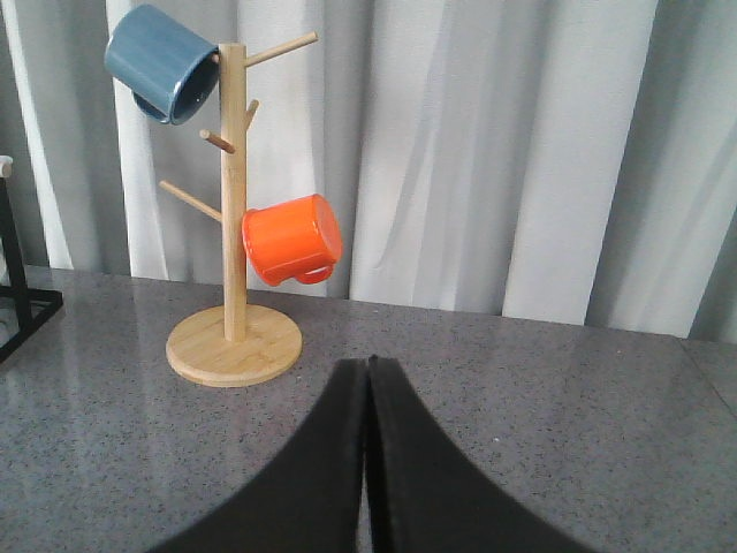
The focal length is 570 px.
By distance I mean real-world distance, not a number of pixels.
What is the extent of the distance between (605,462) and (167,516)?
34.5cm

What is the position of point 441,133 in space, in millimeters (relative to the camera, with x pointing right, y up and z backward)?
(78, 133, -578)

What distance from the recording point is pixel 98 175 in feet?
2.216

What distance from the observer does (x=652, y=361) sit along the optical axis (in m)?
0.618

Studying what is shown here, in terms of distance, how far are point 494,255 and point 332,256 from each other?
247mm

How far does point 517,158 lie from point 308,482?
58.7cm

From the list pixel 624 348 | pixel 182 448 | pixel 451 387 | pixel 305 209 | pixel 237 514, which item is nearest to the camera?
pixel 237 514

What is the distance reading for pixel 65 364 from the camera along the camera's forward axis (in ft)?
1.750

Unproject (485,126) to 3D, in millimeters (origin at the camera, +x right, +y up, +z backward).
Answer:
(125, 142, -591)

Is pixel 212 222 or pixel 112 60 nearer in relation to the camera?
pixel 112 60

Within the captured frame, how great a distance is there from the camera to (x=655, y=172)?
596 mm

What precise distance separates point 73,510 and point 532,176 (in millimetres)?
505

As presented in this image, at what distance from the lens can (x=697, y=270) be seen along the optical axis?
631mm

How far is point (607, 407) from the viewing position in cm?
54.0

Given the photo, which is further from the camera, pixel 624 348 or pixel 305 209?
pixel 624 348

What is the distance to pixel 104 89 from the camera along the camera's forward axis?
627 mm

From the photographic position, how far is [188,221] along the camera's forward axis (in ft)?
2.230

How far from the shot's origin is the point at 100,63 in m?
0.614

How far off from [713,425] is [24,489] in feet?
1.892

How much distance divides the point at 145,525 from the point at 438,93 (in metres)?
0.442

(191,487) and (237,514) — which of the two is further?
(191,487)

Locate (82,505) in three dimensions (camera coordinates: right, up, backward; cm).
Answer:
(-19.6, -16.8, -39.8)

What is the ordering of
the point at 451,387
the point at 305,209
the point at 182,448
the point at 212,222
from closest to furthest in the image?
the point at 182,448 < the point at 305,209 < the point at 451,387 < the point at 212,222
